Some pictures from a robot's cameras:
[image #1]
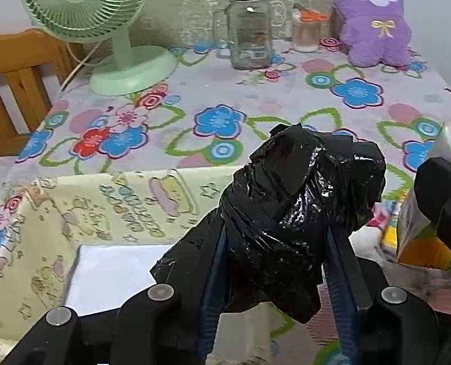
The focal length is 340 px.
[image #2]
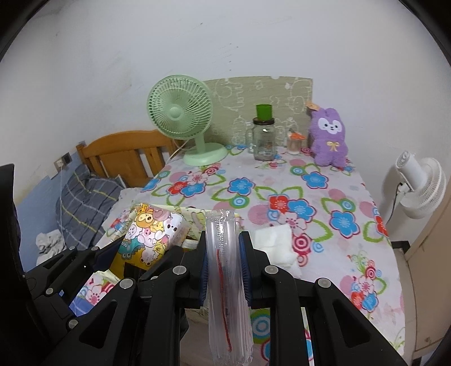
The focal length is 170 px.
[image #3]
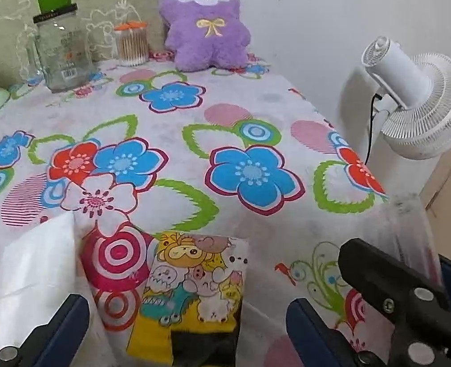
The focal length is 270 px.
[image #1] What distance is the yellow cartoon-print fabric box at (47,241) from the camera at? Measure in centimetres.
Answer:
27.6 cm
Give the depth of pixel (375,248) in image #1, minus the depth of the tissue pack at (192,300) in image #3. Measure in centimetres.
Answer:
15.2 cm
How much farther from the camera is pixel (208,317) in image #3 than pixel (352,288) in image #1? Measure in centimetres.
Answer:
4.0 cm
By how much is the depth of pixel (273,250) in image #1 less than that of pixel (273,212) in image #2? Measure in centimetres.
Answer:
27.7 cm
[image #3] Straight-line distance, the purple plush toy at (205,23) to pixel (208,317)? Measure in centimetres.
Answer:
40.5 cm
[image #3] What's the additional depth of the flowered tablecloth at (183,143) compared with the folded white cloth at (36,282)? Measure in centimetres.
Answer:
15.2 cm
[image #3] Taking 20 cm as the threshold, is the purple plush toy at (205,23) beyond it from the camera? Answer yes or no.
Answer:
yes
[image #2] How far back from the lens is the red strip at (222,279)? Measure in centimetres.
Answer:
8.8 cm
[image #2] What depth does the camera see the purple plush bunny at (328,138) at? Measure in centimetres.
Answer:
47.3 cm
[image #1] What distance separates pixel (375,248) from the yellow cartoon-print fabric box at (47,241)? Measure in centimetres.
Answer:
28.8 cm
